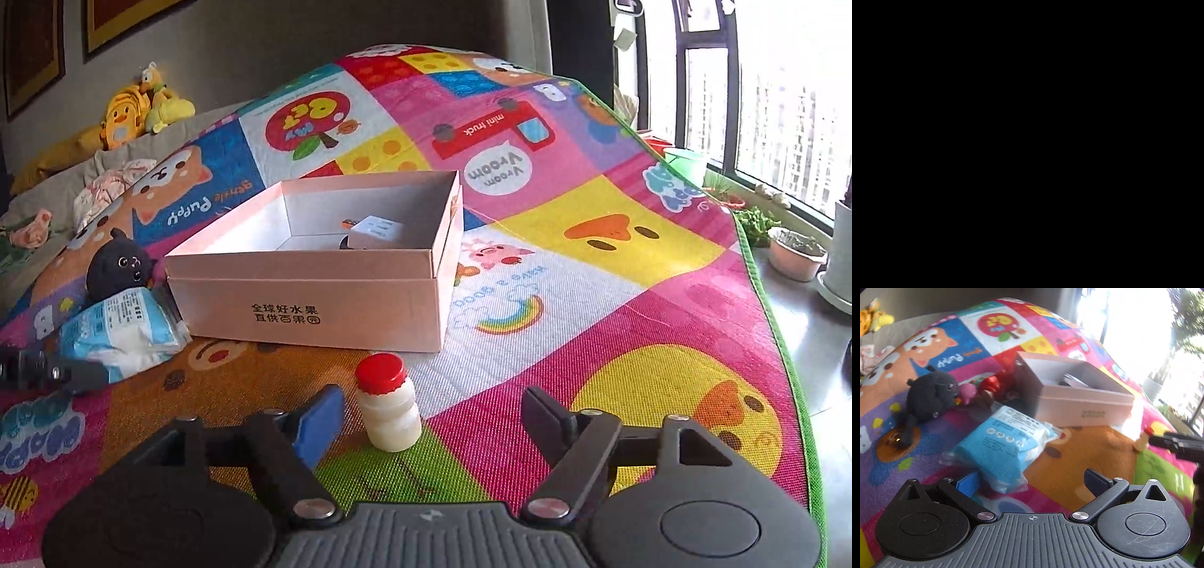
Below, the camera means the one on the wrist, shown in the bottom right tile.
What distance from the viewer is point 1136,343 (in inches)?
79.42

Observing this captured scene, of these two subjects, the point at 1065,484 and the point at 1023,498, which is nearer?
the point at 1023,498

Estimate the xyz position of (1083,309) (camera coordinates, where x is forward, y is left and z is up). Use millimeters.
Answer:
(2507, -1044, 2455)

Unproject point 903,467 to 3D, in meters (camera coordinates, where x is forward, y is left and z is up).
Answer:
(0.146, 0.158, -0.046)

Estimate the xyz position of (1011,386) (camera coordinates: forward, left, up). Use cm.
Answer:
(27.5, 3.7, 7.7)

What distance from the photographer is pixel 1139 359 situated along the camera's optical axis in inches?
82.60

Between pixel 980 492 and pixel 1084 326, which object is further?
pixel 1084 326

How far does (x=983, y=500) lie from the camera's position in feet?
0.473

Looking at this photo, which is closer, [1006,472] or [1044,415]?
[1006,472]

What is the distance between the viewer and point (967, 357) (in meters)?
0.331

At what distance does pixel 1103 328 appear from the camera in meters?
2.245

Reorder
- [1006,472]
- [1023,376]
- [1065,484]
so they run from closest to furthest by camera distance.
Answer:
[1006,472]
[1065,484]
[1023,376]

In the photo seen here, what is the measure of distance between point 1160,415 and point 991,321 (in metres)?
0.586

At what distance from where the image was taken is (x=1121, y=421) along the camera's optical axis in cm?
28.4

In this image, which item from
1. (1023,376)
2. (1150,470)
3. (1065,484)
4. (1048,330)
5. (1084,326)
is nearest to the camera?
(1065,484)

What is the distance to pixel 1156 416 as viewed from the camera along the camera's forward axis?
35.7 cm

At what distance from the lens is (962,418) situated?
23.7cm

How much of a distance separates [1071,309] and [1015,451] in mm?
865

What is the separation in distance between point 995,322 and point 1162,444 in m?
0.515

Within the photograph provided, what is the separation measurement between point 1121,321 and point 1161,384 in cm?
151.4

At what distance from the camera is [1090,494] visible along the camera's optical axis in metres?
0.165

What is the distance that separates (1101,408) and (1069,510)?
16.5 centimetres

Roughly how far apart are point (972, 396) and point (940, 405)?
0.201ft
